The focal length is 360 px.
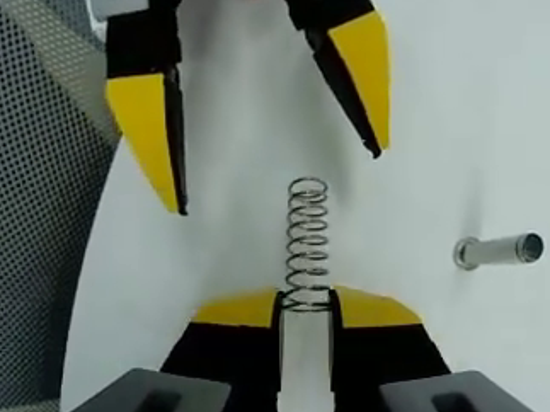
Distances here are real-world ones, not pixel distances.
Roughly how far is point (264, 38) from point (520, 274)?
0.657 ft

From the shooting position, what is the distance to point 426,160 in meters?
0.176

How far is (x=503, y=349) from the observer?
156mm

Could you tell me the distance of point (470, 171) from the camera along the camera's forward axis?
0.173 meters

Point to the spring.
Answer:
(307, 235)

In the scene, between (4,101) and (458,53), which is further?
(458,53)

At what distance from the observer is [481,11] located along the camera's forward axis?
0.617 ft

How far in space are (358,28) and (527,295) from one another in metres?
0.165

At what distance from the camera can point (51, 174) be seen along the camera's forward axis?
18.7 cm

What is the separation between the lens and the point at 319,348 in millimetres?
166

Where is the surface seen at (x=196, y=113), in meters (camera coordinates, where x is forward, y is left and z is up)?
(0.191, 0.044, 0.050)

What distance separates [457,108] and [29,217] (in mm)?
255

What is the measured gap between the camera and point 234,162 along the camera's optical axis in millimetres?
184

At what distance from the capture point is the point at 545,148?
0.559ft

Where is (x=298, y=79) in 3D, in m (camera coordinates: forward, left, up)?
(0.189, -0.013, 0.069)

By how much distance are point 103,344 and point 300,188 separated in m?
0.139

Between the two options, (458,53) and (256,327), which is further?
(458,53)
